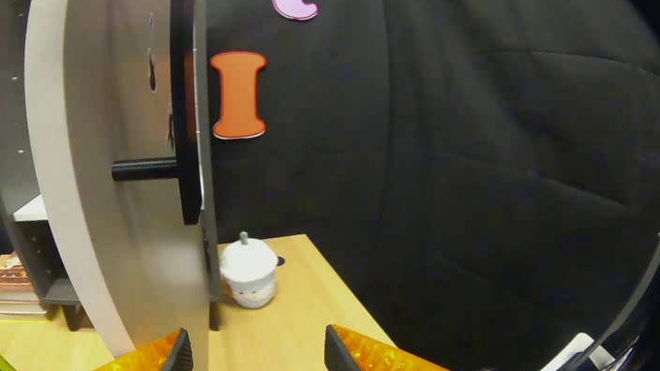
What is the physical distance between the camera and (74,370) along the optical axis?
30.8 cm

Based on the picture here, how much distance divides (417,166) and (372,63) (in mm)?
504

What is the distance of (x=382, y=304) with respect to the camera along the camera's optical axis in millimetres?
1249

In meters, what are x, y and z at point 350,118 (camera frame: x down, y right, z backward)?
(-0.298, 0.089, -1.165)

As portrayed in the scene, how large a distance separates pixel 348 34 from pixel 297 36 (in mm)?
221

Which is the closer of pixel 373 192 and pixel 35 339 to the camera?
pixel 35 339

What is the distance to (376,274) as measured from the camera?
4.236ft

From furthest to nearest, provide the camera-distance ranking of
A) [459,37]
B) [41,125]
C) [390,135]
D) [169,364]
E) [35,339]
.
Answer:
[390,135], [459,37], [35,339], [169,364], [41,125]

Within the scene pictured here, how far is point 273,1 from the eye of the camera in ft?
2.974

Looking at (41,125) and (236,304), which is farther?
(236,304)

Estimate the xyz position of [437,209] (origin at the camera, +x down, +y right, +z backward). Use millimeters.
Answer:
(92, 396, -1042)

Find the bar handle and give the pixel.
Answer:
(184, 74)

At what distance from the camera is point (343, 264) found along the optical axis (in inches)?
53.60

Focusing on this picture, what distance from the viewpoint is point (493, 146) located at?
33.04 inches

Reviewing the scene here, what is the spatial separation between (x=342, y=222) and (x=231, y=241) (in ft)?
1.582

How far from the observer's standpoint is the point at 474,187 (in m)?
0.909

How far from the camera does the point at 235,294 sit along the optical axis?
622 millimetres

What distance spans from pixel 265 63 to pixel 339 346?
1.036 metres
